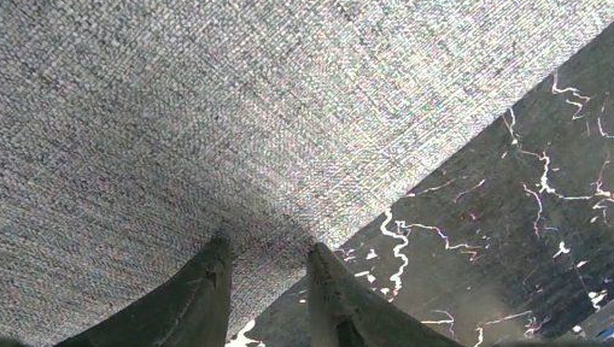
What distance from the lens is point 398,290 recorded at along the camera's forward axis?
213mm

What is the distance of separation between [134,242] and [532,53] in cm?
11.6

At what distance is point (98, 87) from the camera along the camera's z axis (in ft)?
0.324

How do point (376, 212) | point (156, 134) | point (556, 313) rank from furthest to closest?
point (556, 313) → point (376, 212) → point (156, 134)

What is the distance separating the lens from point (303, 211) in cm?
14.8

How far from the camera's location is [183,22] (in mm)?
98

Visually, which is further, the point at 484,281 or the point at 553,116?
the point at 484,281

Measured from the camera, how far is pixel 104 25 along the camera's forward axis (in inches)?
3.62

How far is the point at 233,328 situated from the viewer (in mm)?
172

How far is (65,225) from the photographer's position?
4.56 inches

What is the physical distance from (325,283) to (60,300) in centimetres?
7.2

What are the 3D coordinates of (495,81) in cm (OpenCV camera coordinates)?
(5.1, -2.5, 14.6)

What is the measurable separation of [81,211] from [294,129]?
0.175 ft

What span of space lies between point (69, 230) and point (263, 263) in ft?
0.195

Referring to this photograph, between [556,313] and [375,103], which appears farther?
[556,313]

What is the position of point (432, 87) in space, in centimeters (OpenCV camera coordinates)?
(3.2, -2.2, 13.7)

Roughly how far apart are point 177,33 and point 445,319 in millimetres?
204

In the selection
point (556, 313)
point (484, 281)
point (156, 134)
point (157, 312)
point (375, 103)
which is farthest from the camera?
point (556, 313)

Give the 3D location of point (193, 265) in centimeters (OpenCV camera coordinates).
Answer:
(-2.6, 2.1, 11.6)

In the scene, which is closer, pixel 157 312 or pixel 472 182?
pixel 157 312

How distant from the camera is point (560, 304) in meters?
0.311

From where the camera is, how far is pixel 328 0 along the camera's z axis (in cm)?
10.9

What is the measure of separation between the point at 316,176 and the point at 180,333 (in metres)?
0.071
